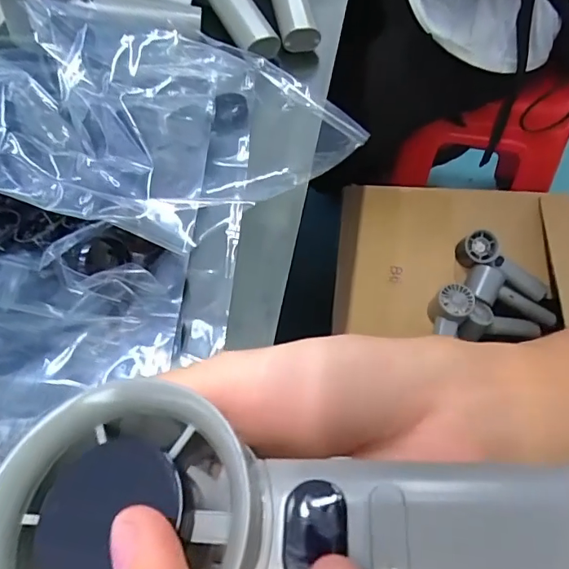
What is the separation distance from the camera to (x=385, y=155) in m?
0.885

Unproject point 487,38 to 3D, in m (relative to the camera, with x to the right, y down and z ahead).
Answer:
(0.285, -0.345, 0.674)

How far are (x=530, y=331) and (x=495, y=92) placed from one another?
1.273 feet

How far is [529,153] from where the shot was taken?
0.829m

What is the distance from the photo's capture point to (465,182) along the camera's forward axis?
128.3 centimetres

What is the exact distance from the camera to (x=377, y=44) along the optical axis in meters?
0.689

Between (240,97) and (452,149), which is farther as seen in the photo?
(452,149)

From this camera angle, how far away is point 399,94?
76.2 cm

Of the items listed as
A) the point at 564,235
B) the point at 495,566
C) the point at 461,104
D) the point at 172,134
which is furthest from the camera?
the point at 564,235

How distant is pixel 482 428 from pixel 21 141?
0.924ft

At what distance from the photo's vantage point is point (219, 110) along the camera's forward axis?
1.199 ft

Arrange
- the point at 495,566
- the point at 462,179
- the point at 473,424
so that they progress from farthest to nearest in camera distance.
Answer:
the point at 462,179 → the point at 473,424 → the point at 495,566

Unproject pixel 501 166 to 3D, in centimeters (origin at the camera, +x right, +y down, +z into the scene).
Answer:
(55.9, -30.4, 124.5)

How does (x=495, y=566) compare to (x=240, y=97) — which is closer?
(x=495, y=566)

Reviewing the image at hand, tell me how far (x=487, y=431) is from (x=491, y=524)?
5.7cm

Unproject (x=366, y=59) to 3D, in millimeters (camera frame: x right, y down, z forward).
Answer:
(121, -332, 709)

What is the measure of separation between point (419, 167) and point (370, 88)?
23.7 centimetres

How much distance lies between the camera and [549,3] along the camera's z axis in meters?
0.647

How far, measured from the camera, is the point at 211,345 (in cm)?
26.8

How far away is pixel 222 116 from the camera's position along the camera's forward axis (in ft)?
1.195

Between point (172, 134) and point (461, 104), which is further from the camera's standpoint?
point (461, 104)

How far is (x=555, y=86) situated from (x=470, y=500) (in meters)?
0.833

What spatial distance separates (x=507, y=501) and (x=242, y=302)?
7.55 inches
